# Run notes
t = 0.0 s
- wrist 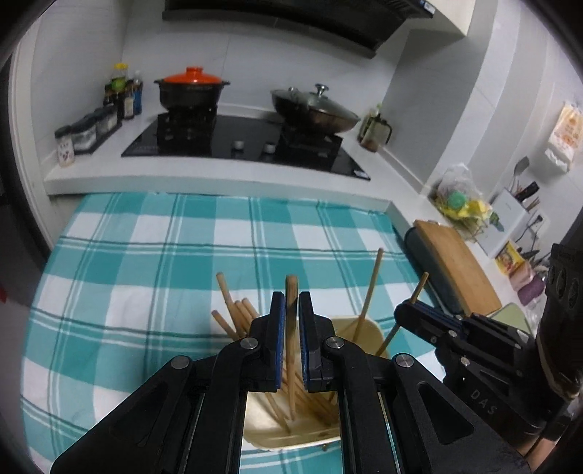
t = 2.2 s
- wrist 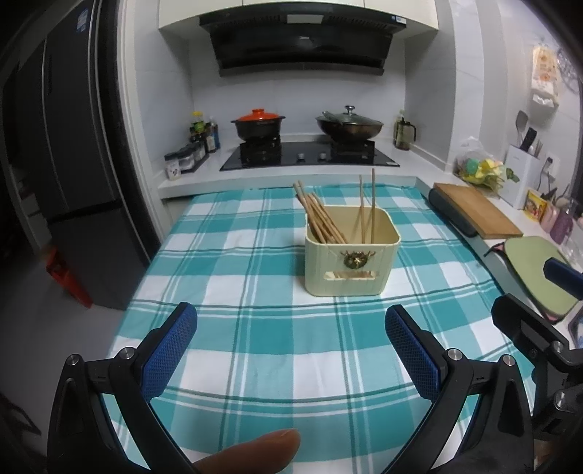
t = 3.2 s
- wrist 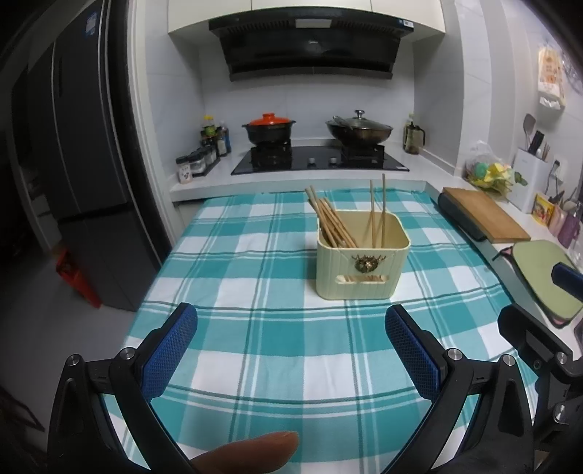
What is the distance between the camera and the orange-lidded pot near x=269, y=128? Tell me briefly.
It's roughly 87.3 centimeters from the lens.
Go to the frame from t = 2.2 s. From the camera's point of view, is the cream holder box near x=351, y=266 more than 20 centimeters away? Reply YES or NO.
YES.
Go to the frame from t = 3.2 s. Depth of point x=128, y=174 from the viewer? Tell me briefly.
Close to 67.2 centimeters.
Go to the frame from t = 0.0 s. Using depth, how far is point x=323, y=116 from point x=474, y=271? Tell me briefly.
Approximately 61.5 centimeters.
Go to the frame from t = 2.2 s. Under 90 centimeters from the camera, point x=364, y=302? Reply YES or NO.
YES.
